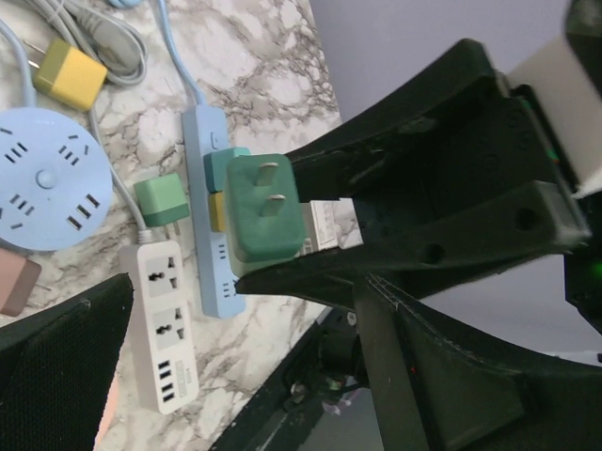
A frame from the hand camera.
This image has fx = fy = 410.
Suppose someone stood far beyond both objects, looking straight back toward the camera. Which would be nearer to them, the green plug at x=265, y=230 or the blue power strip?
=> The blue power strip.
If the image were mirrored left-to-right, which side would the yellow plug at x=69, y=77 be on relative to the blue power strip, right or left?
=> Right.
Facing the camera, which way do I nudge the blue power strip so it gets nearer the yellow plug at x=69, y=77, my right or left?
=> Right.
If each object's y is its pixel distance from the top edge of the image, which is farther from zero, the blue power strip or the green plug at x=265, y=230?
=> The green plug.
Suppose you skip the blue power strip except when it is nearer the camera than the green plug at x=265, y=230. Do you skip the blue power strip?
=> Yes.
